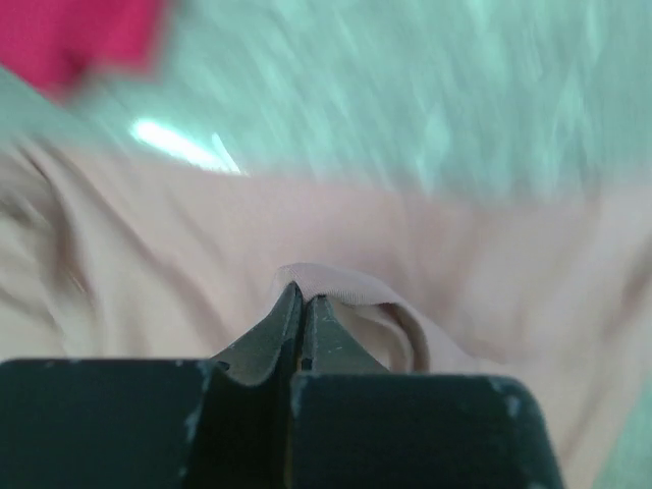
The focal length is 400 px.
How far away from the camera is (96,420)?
1.22 inches

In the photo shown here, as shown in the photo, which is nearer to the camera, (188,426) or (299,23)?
(188,426)

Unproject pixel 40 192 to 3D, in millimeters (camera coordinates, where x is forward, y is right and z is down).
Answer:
(282, -203, -39)

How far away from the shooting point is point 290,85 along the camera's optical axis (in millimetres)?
296

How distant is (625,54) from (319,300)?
14.29 inches

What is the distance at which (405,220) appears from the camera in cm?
31.3

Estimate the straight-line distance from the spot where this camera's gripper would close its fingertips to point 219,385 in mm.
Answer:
109

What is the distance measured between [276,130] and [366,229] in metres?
0.101

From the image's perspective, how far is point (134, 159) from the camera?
0.287 meters

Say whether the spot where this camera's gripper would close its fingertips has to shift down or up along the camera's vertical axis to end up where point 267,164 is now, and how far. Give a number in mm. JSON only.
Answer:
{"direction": "up", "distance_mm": 79}

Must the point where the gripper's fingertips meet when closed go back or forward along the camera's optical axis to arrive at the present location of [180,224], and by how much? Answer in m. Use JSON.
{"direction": "forward", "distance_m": 0.145}

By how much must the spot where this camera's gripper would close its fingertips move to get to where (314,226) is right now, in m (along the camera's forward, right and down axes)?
(0.156, -0.002, -0.033)

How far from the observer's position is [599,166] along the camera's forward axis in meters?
0.329

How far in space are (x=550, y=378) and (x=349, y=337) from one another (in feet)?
1.046

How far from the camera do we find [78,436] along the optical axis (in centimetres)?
3.0

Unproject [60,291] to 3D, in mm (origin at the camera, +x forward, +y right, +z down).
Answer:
(288, -193, 33)

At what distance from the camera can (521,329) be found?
33.1 centimetres

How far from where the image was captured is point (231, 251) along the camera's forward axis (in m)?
0.300

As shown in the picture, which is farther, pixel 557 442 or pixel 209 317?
pixel 557 442

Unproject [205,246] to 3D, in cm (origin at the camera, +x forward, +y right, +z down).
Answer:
(29.7, -8.9, -0.1)

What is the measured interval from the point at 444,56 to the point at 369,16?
66 millimetres

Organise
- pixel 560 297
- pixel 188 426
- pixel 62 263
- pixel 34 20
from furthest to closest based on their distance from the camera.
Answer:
1. pixel 560 297
2. pixel 62 263
3. pixel 34 20
4. pixel 188 426

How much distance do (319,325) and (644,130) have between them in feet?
1.224

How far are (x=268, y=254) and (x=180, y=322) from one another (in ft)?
0.274

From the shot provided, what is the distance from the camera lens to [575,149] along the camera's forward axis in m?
0.325

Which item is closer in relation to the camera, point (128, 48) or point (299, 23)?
point (128, 48)

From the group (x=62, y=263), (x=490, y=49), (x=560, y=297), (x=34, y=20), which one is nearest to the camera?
(x=34, y=20)
